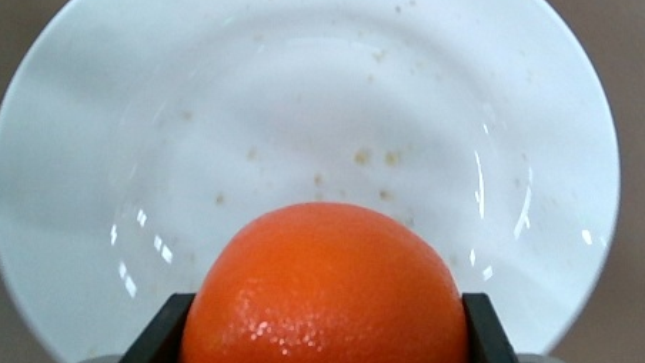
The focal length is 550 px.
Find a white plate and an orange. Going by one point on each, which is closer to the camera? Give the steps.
White plate: at (278, 56), depth ≈ 20.7 cm
Orange: at (326, 333), depth ≈ 11.2 cm
Comparison: 11.2 < 20.7
Closer: orange
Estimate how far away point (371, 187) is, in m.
0.228
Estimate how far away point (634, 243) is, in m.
0.257
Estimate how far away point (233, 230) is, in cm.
23.3
